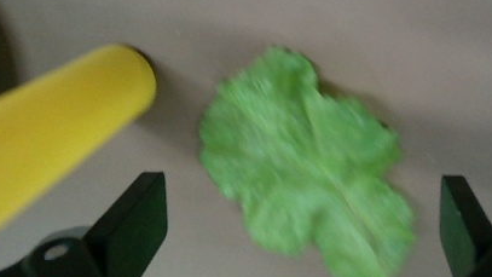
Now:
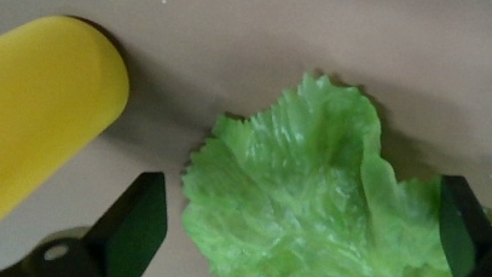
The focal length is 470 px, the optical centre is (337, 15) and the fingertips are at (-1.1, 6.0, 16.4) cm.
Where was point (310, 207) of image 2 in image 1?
[278, 132]
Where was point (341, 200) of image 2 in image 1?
[296, 125]
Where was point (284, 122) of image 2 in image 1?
[258, 75]
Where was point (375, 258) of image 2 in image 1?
[320, 162]
